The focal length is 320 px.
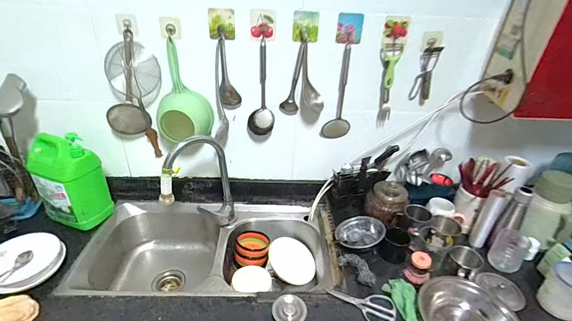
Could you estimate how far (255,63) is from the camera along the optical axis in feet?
3.176

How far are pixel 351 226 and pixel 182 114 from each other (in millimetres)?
629

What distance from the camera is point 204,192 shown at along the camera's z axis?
1.169 metres

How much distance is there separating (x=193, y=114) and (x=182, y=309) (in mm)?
537

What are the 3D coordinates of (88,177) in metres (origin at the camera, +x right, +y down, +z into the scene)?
(-0.596, 0.052, 0.953)

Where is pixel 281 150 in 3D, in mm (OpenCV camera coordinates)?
(-14, -37, 1134)

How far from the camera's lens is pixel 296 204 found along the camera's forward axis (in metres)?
1.175

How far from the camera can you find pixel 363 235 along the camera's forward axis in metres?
0.990

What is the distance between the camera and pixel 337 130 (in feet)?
3.477

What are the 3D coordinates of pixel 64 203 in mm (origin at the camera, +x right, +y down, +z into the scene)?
(-663, 128, 944)

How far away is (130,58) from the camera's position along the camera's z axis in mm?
929

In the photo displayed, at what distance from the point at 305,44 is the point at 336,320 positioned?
0.757 metres

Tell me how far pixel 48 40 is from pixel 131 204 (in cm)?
56.9

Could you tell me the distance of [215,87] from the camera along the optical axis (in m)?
0.982

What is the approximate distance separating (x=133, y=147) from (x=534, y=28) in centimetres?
122.0

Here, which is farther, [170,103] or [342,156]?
[342,156]

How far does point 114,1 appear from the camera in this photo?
87.5cm

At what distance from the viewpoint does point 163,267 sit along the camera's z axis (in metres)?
1.188

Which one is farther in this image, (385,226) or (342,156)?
(342,156)

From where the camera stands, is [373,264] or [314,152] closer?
[373,264]

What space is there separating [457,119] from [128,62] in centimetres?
102.6
